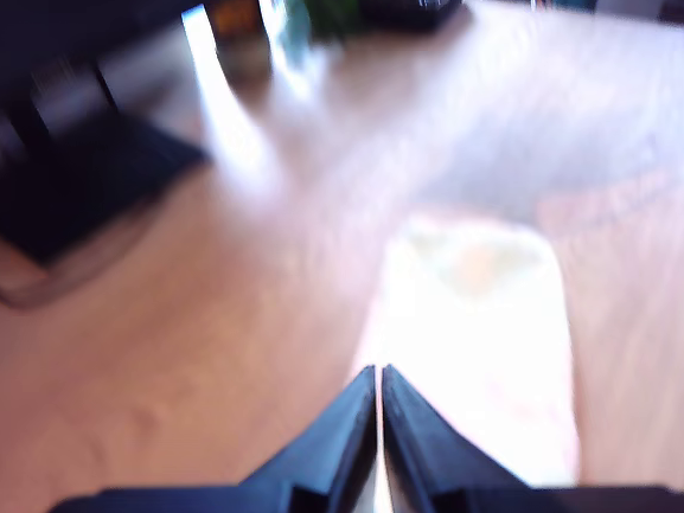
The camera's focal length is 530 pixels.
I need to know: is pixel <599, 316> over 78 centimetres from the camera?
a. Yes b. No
b
